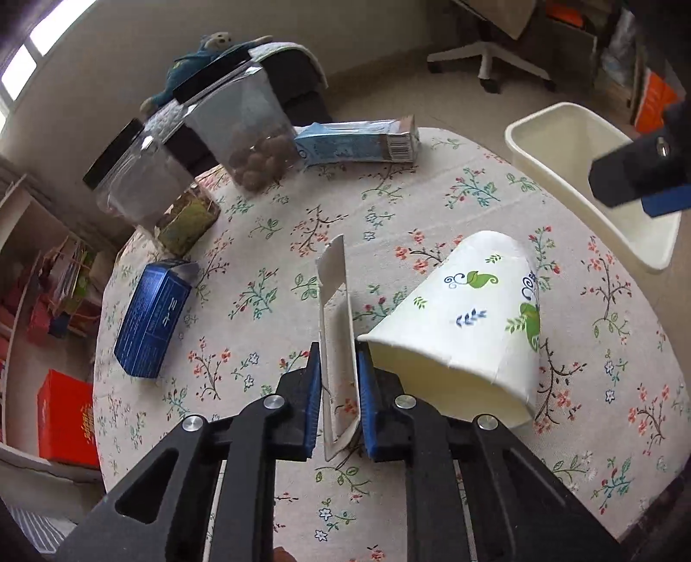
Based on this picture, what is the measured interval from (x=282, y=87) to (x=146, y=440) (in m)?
0.614

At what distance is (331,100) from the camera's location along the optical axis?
94.9 cm

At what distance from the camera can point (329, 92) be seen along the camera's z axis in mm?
971

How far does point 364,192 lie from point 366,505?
0.239 m

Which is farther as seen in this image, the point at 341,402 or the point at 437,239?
the point at 437,239

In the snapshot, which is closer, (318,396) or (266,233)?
(318,396)

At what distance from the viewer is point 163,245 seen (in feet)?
0.865

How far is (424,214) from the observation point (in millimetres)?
195

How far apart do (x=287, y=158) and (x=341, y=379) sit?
9.61 inches

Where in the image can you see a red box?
(64, 415)

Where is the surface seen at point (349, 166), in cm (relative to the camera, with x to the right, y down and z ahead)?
(0.9, -12.1, 25.2)

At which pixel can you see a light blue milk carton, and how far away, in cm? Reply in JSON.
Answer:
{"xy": [354, 143], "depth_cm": 22.1}

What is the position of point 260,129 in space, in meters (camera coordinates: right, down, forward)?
(-0.083, -0.164, 0.236)

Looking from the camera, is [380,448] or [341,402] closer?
[380,448]

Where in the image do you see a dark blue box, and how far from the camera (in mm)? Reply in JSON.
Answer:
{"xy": [151, 320], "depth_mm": 201}

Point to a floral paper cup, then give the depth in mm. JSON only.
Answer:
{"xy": [467, 328], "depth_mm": 87}

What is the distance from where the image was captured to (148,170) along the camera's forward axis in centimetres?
20.2

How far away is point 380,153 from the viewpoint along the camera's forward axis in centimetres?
22.2

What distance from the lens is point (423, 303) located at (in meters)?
0.104

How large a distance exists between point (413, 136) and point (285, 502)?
0.304 metres

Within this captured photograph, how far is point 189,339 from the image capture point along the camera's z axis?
8.69 inches
